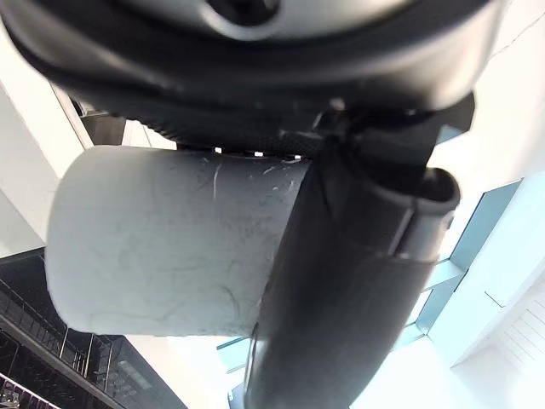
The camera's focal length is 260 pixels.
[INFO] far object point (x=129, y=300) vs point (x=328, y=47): point (x=129, y=300)
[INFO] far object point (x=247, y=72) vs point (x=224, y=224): point (x=224, y=224)
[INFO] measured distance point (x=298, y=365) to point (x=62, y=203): 0.081 m
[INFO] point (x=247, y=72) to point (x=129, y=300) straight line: 0.072 m
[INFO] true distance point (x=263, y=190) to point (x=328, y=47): 0.045 m
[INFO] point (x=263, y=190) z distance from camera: 0.079 m
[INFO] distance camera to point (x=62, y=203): 0.076 m
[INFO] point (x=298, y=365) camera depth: 0.067 m
